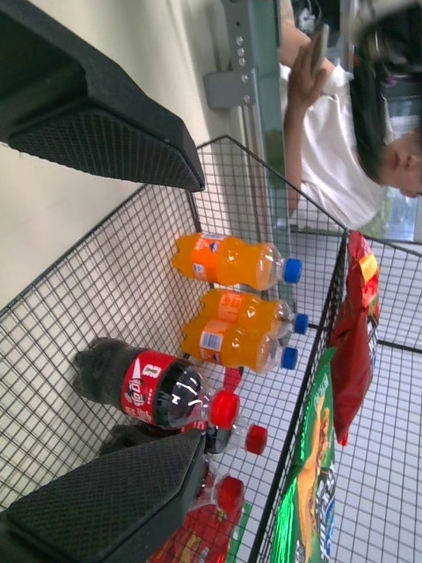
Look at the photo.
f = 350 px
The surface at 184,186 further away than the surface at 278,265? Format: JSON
{"estimate": false}

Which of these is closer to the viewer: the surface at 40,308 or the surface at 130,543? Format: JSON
{"estimate": "surface at 130,543"}

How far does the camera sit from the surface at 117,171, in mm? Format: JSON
{"estimate_mm": 85}

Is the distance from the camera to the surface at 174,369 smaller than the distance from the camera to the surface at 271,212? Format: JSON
{"estimate": true}

